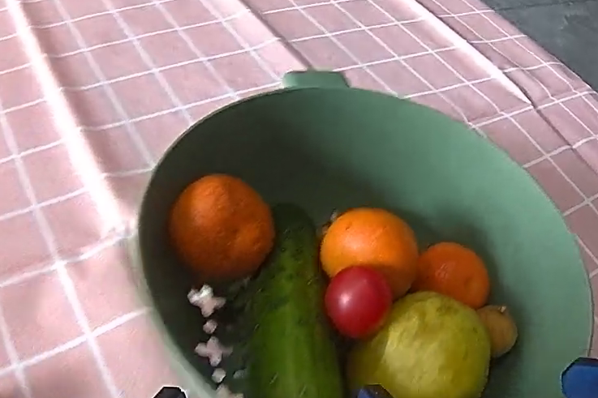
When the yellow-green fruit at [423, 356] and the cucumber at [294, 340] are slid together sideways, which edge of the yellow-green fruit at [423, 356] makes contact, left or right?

Left

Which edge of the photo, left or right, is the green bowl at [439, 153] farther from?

Left

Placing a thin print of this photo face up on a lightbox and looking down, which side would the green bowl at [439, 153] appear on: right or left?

Right

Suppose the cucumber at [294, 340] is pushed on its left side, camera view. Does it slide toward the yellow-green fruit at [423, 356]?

Yes

